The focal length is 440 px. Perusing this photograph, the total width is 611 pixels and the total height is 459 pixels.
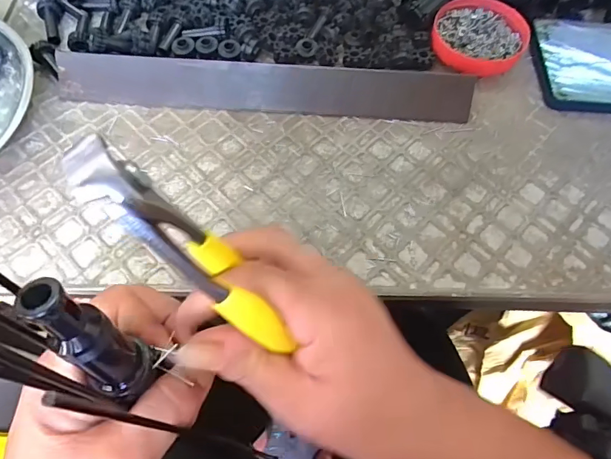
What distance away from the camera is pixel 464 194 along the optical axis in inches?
12.49

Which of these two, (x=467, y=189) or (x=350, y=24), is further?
(x=350, y=24)

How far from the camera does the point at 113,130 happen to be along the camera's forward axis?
33.3cm

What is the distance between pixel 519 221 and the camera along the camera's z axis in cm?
31.0

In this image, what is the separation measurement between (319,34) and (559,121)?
21.2cm

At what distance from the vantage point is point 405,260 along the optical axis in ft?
0.958

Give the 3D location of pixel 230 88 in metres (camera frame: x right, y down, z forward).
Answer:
(-0.058, -0.110, 0.339)

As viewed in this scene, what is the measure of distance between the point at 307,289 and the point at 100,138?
24.0cm

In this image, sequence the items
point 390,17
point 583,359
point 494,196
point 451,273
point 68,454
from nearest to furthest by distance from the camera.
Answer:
point 68,454, point 583,359, point 451,273, point 494,196, point 390,17

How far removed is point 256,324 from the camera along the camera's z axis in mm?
166

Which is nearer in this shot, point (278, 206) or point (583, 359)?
point (583, 359)

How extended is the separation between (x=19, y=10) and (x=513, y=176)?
44.6 centimetres

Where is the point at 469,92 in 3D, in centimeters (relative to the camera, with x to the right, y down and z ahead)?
(12.8, -10.7, 34.0)

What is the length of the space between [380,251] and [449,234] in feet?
0.167

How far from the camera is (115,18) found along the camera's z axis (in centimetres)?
37.8

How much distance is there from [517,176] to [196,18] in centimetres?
29.4

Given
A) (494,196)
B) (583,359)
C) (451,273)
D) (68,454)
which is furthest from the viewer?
(494,196)

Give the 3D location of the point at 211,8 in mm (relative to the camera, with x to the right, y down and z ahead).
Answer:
(-83, -194, 380)

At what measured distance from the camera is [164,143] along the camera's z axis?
0.328 metres

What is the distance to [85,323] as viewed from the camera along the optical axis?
0.464 feet

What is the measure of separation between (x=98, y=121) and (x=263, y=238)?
0.215 metres

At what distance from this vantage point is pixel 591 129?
348 mm

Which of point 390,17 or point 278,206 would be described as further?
point 390,17
